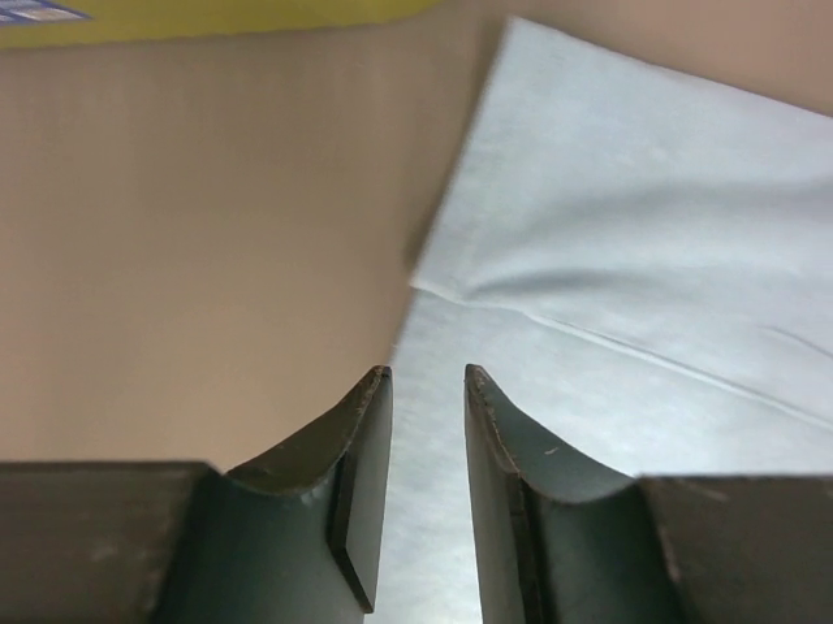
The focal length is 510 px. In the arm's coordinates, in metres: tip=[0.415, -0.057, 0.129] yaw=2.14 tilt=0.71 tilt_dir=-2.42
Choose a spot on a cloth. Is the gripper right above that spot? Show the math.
Cloth: at (651, 260)
Going straight down, the gripper lands at: (458, 313)
Gap right in the image ≈ 0.090 m
Gap up in the image ≈ 0.027 m
Image right, in the arm's axes = (cos(yaw), sin(yaw)) = (cos(2.14), sin(2.14)) = (-0.539, 0.842)
Image up, in the arm's axes = (-sin(yaw), cos(yaw)) = (-0.842, -0.539)
Move = gap right × image right + gap up × image up = 0.090 × (-0.539, 0.842) + 0.027 × (-0.842, -0.539) = (-0.071, 0.061) m
New position = tip + move = (0.415, -0.057) + (-0.071, 0.061) = (0.344, 0.004) m
Distance to move = √((-0.071)² + 0.061²) = 0.094 m
Lined up (within 0.02 m)? 0.094 ≥ 0.02, so no
